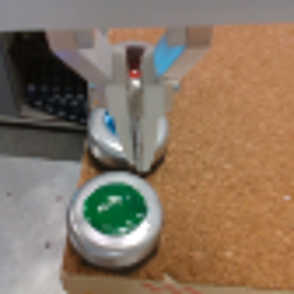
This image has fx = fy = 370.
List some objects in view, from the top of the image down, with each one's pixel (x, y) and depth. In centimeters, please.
1. silver round tin: [106, 145]; 28.2 cm
2. silver round tin: [110, 253]; 24.4 cm

